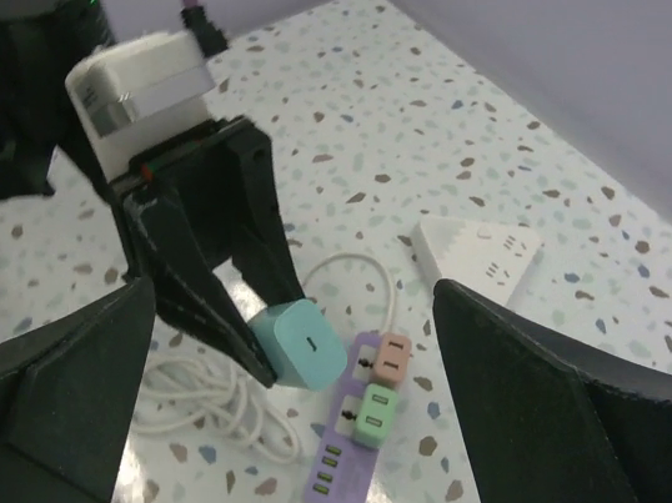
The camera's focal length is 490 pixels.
Can you estimate how wide the teal charger plug actually is in millimetres? Reply in plain English.
About 33 mm across.
distance the teal cube at (377, 411) and the teal charger plug at (305, 350)
(Unit: millimetres) Reply in plain English.
Close to 182 mm.
Determine whether the teal cube at (377, 411) is narrower than 10 mm.
Nope
What is the distance between the camera and the white adapter at (489, 256) in millimetres? Reply in plain English.
The camera is 501 mm from the white adapter at (489, 256).
What is the longest dimension of the teal cube at (377, 411) in millimetres? Reply in plain English.
Roughly 47 mm at its longest.
